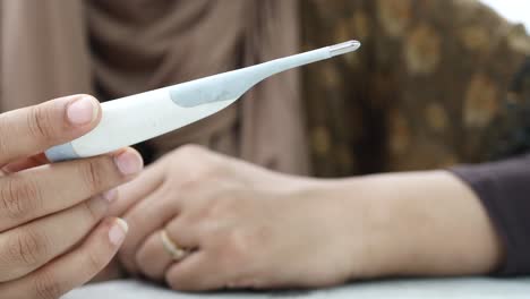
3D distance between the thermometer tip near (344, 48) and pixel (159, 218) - 5.7 in
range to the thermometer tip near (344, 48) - 13.8 in
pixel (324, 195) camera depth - 18.0 in
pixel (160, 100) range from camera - 13.7 in
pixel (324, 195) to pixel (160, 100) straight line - 5.3 in
